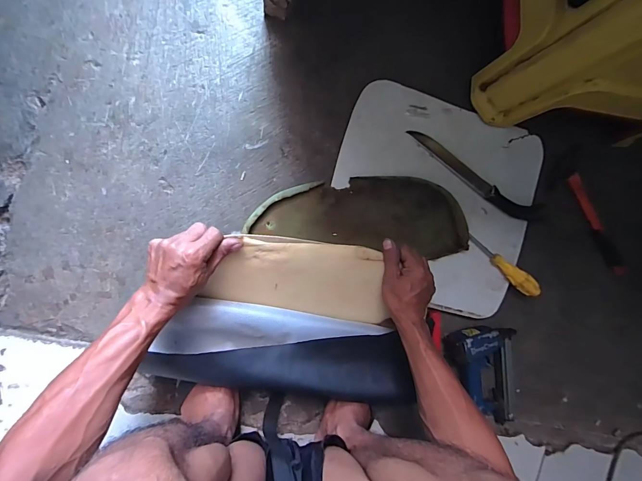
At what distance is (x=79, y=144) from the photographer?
21.17 inches

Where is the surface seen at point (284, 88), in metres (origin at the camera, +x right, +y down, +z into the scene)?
(-0.061, -0.258, 0.588)

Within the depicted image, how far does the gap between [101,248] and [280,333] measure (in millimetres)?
316

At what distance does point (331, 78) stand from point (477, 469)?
0.579 meters

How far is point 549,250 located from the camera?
0.684m

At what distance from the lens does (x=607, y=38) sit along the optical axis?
1.379ft

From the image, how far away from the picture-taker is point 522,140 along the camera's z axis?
2.115ft

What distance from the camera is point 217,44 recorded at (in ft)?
1.850

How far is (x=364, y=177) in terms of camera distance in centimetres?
60.0

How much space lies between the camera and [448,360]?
0.659 meters

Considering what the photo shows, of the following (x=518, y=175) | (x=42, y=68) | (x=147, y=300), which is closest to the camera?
(x=147, y=300)

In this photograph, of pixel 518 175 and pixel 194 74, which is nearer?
pixel 194 74

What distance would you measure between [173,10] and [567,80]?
59.9 centimetres

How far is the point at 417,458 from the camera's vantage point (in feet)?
1.194

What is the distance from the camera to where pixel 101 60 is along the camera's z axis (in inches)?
20.96

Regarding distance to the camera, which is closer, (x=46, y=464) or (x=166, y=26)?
(x=46, y=464)

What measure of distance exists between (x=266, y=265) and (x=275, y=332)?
11.0 cm

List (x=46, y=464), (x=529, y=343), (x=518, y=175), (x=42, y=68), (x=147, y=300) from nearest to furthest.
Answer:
(x=46, y=464), (x=147, y=300), (x=42, y=68), (x=518, y=175), (x=529, y=343)

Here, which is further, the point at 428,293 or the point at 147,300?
the point at 428,293

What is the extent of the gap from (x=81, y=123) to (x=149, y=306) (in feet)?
1.059

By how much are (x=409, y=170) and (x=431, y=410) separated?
15.39 inches

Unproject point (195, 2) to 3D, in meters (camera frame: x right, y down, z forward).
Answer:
(-0.200, -0.380, 0.553)

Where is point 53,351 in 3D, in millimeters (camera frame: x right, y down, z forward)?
(-420, 175, 544)
